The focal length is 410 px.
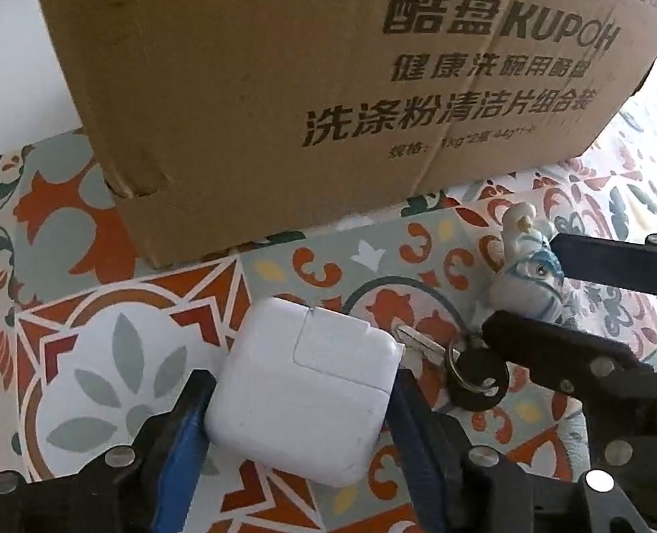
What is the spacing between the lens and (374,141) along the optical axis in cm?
11.8

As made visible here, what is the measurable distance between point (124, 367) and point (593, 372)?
14.2 cm

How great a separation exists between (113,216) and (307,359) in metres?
0.10

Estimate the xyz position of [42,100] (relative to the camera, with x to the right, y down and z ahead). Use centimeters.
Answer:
(-15.7, -9.5, 17.4)

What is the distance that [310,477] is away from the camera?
9.2 centimetres

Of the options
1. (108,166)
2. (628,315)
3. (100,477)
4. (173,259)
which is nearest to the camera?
(100,477)

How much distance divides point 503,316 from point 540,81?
0.08 metres

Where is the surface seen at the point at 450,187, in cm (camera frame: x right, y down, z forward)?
(5.5, -3.5, 17.7)

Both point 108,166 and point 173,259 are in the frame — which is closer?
point 108,166

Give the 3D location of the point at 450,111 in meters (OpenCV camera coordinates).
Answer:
(0.039, -0.048, 0.118)

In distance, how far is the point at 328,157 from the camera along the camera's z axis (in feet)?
0.39

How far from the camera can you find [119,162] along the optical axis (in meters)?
0.08

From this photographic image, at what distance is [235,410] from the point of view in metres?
0.09

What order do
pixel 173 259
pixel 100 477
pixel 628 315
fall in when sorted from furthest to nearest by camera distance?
pixel 628 315, pixel 173 259, pixel 100 477

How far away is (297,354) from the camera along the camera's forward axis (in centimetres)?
10.2

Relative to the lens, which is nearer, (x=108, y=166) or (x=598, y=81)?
(x=108, y=166)

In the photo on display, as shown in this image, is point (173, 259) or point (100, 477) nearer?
point (100, 477)

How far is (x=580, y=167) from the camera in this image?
0.674ft

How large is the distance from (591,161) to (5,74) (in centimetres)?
37.8

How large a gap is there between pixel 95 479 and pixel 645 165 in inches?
13.47

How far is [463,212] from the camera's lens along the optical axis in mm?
172

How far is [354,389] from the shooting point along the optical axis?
3.91 inches

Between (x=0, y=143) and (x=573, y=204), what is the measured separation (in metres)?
0.30
